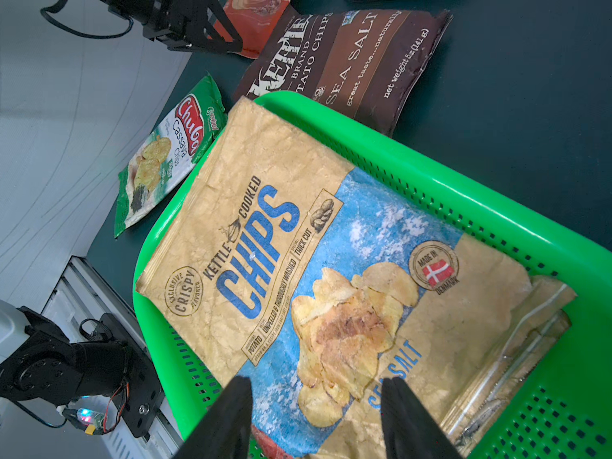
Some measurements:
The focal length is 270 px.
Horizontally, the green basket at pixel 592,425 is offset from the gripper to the right.
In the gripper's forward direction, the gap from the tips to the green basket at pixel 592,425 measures 2.5 centimetres.
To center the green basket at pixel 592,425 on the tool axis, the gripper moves 14.6 centimetres right and 5.8 centimetres down.
